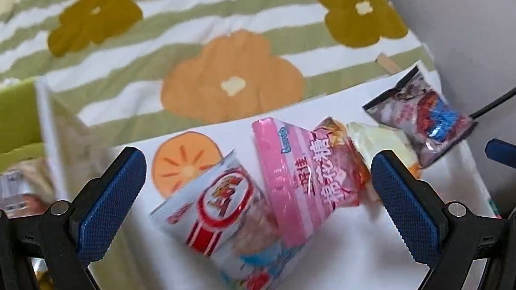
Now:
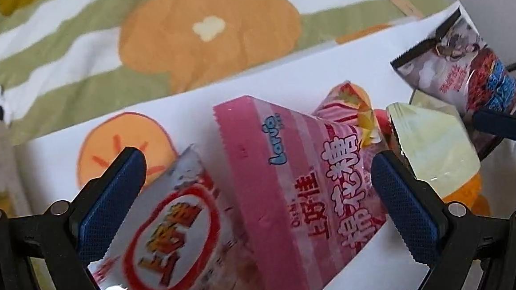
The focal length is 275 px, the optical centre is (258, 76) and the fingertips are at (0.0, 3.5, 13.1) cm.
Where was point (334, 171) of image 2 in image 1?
[316, 157]
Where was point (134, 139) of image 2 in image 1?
[194, 148]
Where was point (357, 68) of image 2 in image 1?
[338, 110]
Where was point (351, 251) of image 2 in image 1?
[329, 206]
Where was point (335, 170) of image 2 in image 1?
[317, 156]
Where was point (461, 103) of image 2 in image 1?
[410, 129]
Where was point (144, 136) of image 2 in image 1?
[200, 146]
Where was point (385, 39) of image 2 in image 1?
[361, 90]
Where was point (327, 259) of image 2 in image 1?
[314, 209]
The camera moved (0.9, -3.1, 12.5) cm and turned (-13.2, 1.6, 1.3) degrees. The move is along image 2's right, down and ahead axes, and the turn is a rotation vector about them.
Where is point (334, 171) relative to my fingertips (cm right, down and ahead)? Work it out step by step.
In image 1: (316, 157)
Lens distortion: small
Without the rotation = (316, 157) rotated by (13.2, -1.6, -1.3) degrees = (307, 90)
Shift in y = 90 - 171 = -81 px
Pixels from centre = 90 - 76 = 14 px
Depth = (focal length · move down - pixels from centre · move ahead) / shift = (275 · (-3.1) - 14 · 12.5) / (-81) = (-852.5 - 175) / (-81) = -1027.5 / (-81) = 12.7 cm
Right of the camera ≈ 3.8 cm
Down from the camera ≈ 4.8 cm
Offset = (right, down, depth) - fingertips = (3.8, 4.8, 12.7) - (0.0, 3.5, 13.1) = (3.8, 1.3, -0.4) cm
Between the fingers? maybe
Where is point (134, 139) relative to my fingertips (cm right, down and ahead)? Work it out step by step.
In image 1: (194, 148)
Lens distortion: too large to triangulate
Depth ≈ 17.5 cm
Right of the camera ≈ -8.7 cm
Down from the camera ≈ 4.4 cm
Offset = (right, down, depth) - fingertips = (-8.7, 4.4, 17.5) - (0.0, 3.5, 13.1) = (-8.7, 0.9, 4.4) cm
Between the fingers? no
